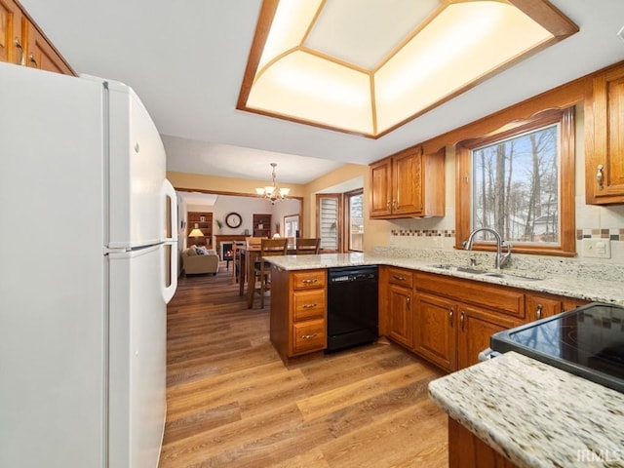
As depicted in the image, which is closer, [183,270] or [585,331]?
[585,331]

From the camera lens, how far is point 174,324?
307cm

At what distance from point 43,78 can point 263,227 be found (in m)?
10.7

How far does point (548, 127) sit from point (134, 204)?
2.70 m

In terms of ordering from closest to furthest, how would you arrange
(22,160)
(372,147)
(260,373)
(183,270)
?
(22,160) → (260,373) → (372,147) → (183,270)

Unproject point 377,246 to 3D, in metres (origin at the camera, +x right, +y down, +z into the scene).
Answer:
(0.94, 0.17, 3.41)

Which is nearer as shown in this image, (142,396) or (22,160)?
(22,160)

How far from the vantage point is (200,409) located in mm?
1604

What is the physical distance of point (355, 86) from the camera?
214cm

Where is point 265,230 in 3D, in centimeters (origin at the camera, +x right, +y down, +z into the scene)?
(-218, -16, 1129)

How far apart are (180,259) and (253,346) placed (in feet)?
16.4

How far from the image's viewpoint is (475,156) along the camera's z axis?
235 cm

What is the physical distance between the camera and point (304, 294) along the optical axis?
215 cm

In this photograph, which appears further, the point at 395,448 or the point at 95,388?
the point at 395,448

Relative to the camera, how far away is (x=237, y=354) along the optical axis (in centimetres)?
233

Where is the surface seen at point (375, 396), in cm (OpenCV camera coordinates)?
(46, 117, 172)

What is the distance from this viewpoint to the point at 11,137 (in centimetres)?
67

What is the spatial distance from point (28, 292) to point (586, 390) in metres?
1.35

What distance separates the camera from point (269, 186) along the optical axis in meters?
5.41

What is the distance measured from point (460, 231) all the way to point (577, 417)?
2268 mm

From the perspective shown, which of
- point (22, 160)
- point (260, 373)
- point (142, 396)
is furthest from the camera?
point (260, 373)

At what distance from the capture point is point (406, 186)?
2664 mm

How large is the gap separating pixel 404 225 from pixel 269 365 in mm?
2202
